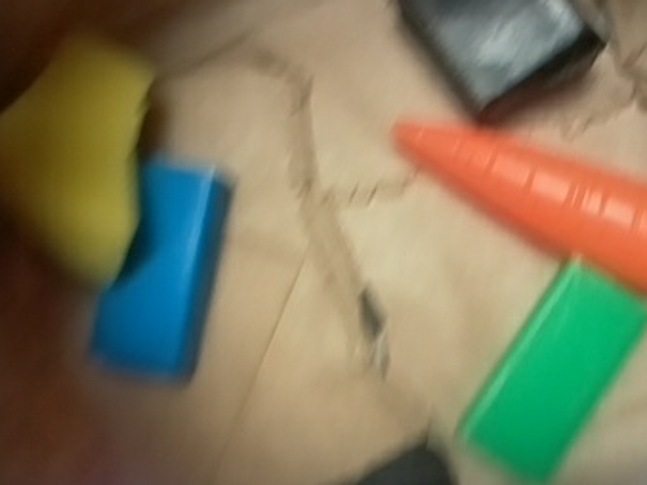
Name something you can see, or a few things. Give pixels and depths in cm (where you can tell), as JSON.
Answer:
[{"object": "orange carrot", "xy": [565, 203]}, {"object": "black square", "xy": [497, 10], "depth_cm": 18.5}, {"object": "green flat block", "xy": [558, 373], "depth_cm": 17.9}, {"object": "blue block", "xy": [163, 268]}]

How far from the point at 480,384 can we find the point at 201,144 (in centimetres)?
12.0

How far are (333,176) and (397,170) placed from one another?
0.02 m

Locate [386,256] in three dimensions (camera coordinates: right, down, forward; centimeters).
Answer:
(2.0, 0.4, 20.3)

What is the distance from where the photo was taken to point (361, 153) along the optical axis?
0.683 ft

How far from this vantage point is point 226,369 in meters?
0.21

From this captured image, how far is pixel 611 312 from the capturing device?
0.18 meters

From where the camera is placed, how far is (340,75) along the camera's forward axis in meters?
0.21

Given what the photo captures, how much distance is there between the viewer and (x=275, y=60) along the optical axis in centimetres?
21.6

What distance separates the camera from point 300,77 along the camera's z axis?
21.4 centimetres

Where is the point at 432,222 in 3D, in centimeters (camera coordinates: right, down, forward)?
(3.4, -0.7, 20.1)

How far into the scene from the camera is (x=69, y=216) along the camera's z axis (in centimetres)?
18.8

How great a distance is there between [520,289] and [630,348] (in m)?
0.04

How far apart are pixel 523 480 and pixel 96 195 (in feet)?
0.50

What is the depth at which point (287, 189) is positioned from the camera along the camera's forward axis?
21.1 centimetres
